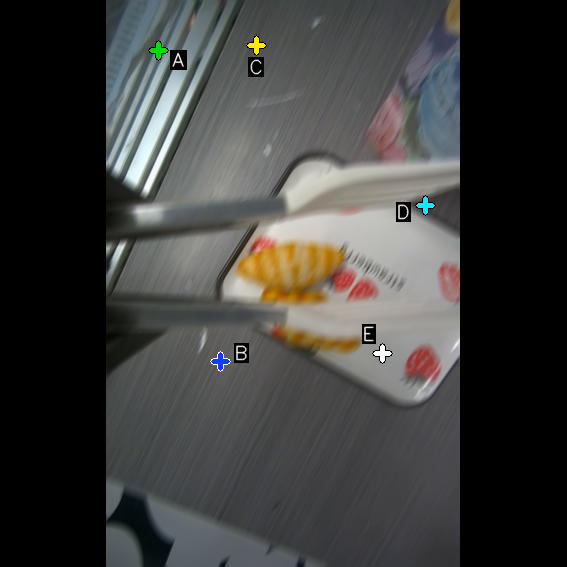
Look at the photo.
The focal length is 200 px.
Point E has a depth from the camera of 31.0 cm.
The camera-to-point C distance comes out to 29.1 cm.
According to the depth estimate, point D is 29.6 cm from the camera.
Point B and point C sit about 48.0 cm from each other.
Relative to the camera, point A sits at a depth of 28.9 cm.
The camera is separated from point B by 31.8 cm.
